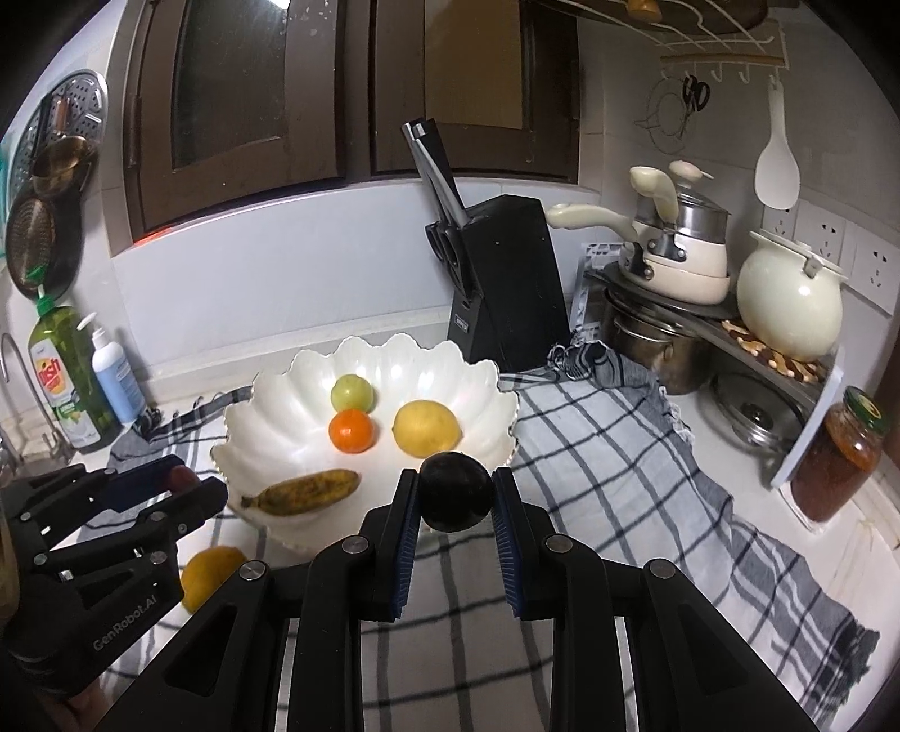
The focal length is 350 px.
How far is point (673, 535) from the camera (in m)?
0.243
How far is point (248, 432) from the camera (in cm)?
30.7
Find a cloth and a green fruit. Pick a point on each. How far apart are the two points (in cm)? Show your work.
Cloth: pixel (619, 479), depth ≈ 31.3 cm
Green fruit: pixel (352, 392), depth ≈ 36.5 cm
Offset across the image ≈ 28.8 cm
Depth offset = 36.5 - 31.3 = 5.2 cm
Distance = sqrt(offset across the image^2 + depth offset^2) = sqrt(28.8^2 + 5.2^2) = 29.3 cm
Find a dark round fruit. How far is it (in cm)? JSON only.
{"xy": [457, 491], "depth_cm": 11.0}
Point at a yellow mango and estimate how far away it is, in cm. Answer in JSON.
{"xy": [210, 574], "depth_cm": 18.7}
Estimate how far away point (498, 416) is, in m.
0.321
